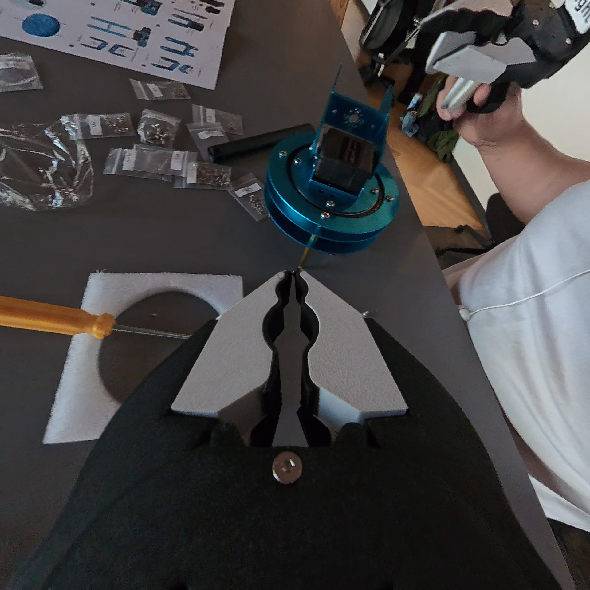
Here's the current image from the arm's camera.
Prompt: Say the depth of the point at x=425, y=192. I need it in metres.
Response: 2.254 m or so.

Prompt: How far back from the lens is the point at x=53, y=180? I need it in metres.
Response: Estimated at 0.229 m.

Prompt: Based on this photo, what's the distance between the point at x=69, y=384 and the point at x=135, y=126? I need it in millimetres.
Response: approx 286 mm

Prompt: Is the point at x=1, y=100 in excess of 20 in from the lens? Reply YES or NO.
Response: NO

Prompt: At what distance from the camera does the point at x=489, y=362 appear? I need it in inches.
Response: Its depth is about 10.0 in.

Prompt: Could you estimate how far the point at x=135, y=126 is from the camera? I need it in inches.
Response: About 11.3 in.

